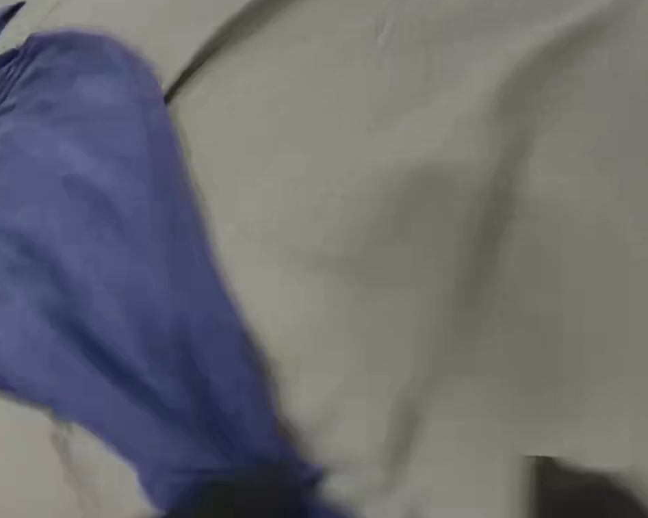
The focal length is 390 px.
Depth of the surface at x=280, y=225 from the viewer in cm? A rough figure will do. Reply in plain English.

It's about 19 centimetres away.

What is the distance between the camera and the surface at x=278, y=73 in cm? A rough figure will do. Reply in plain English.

I'd say 23 centimetres.

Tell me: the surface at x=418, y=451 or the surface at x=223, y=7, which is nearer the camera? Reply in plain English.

The surface at x=418, y=451 is nearer.

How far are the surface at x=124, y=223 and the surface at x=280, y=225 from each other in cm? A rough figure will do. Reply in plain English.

Around 9 centimetres.

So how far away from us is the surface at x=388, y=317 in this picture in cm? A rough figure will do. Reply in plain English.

It's 17 centimetres away.

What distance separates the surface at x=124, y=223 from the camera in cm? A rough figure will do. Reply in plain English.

Estimated at 20 centimetres.

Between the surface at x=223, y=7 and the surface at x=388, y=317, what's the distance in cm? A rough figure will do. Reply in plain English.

Roughly 27 centimetres in a straight line.

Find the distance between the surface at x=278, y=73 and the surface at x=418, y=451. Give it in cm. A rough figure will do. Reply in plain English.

Looks like 22 centimetres.

